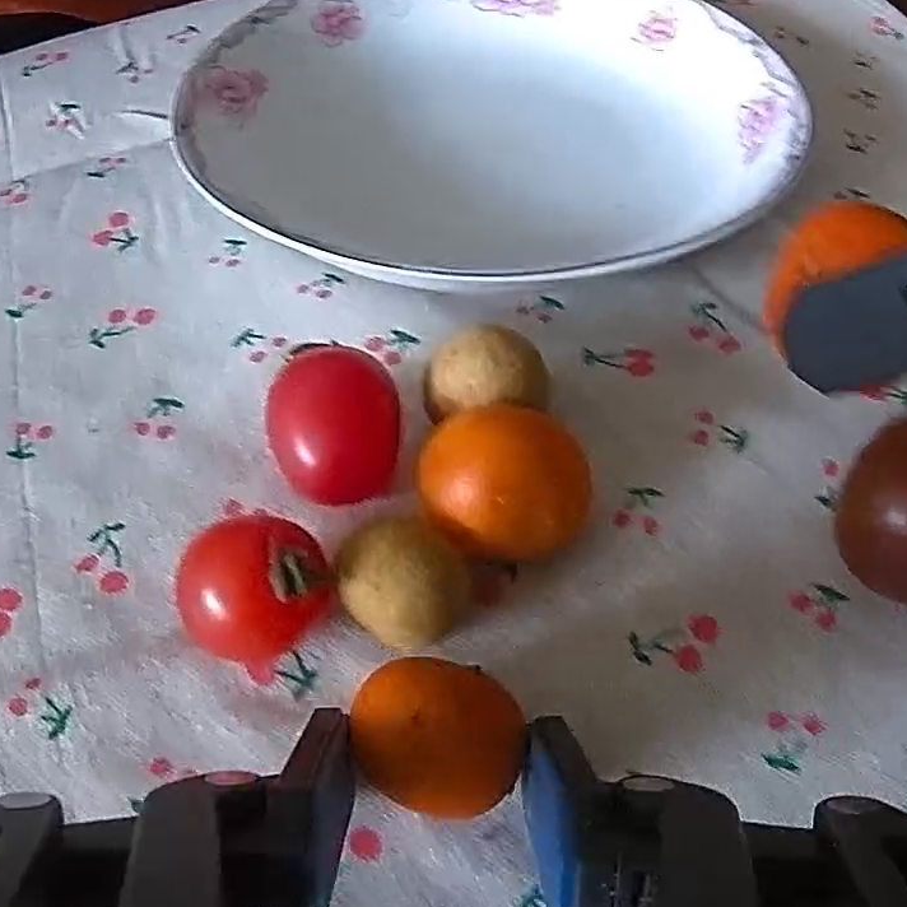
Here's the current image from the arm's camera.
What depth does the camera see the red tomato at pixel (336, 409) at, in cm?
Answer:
19.3cm.
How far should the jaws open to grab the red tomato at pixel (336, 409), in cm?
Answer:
2.9cm.
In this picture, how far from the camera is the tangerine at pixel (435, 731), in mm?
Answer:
145mm.
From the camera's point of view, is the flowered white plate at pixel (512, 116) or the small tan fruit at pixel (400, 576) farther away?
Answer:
The flowered white plate.
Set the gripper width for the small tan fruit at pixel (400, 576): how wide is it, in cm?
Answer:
2.6cm.
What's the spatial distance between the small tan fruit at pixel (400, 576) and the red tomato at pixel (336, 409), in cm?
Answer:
4.1cm.
